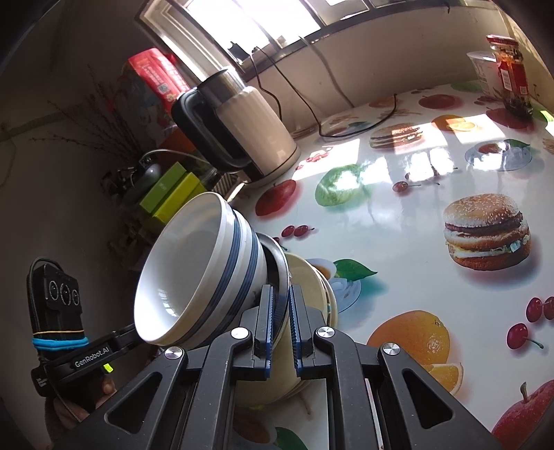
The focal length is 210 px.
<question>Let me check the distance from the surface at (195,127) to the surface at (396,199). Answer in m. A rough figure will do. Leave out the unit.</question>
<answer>0.29</answer>
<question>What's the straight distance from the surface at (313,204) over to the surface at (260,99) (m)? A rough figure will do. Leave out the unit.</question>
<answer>0.24</answer>
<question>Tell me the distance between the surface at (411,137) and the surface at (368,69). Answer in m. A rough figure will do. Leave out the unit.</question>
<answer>0.29</answer>
